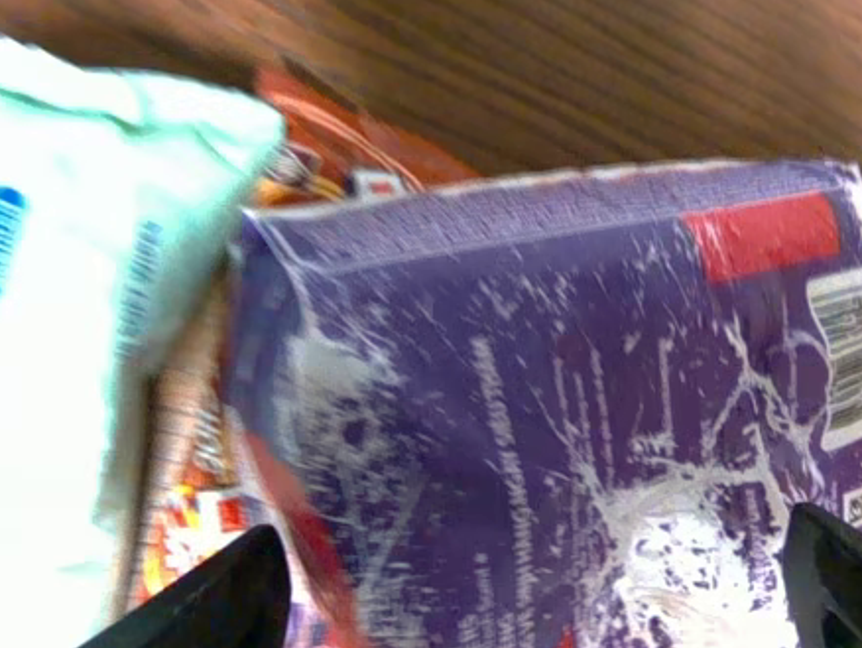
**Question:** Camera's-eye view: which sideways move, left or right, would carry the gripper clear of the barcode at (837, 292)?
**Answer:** left

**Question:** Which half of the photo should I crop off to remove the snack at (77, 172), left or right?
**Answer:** left

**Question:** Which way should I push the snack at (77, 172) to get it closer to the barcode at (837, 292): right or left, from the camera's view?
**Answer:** right

